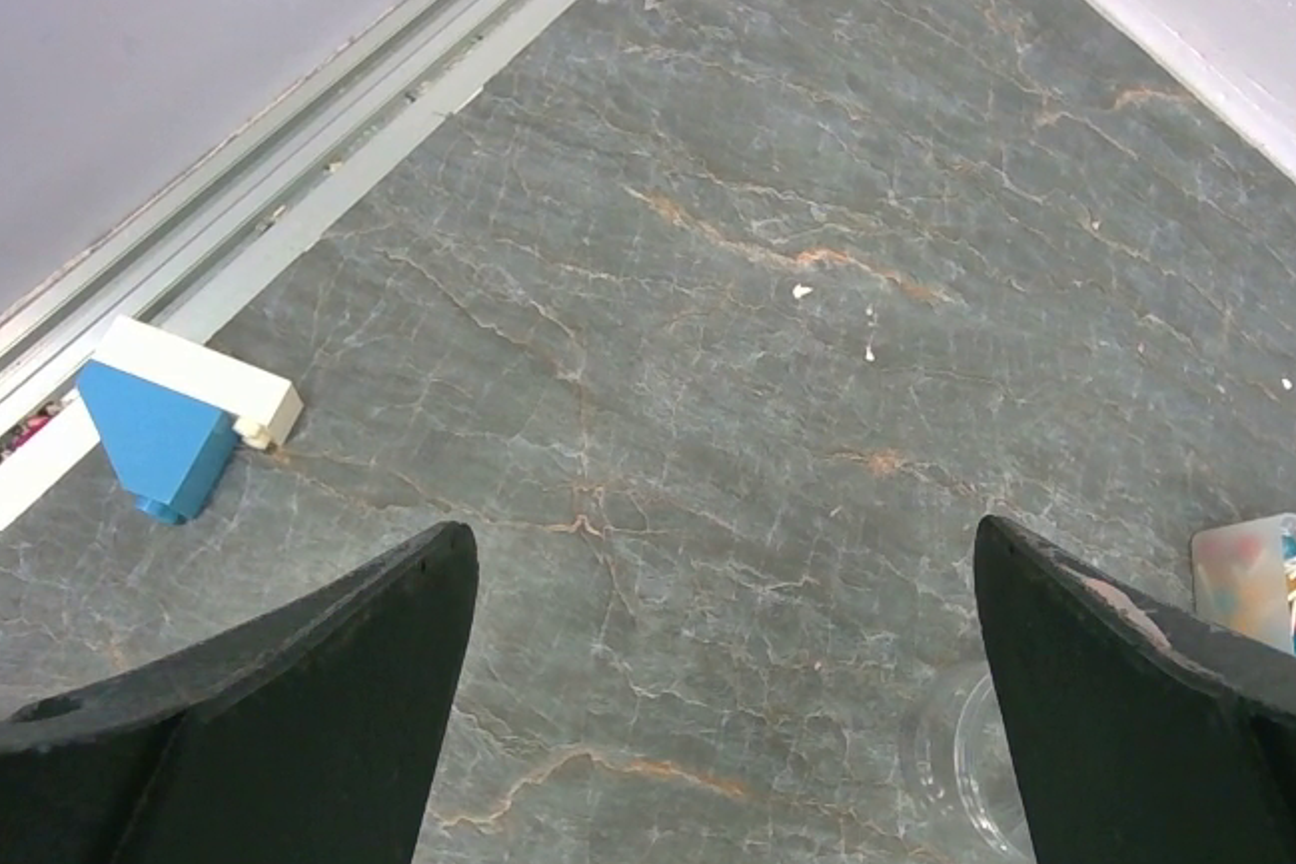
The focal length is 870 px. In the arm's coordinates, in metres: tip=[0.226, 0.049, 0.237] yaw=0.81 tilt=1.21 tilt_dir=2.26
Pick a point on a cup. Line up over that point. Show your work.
Cup: pixel (963, 753)
Where the gripper would land: (560, 640)
Error right in the image ≈ 0.188 m
Error up in the image ≈ -0.048 m
Image right, in the arm's axes = (cos(yaw), sin(yaw)) = (cos(0.81), sin(0.81)) = (0.689, 0.724)
Image up, in the arm's axes = (-sin(yaw), cos(yaw)) = (-0.724, 0.689)
Move = error right · image right + error up · image up = 0.188 · (0.689, 0.724) + (-0.048) · (-0.724, 0.689) = (0.164, 0.103) m
New position = tip + move = (0.226, 0.049) + (0.164, 0.103) = (0.390, 0.152) m
Distance to move = √(0.164² + 0.103²) = 0.194 m
Lined up before the move (within 0.02 m)? 0.194 ≥ 0.02, so no
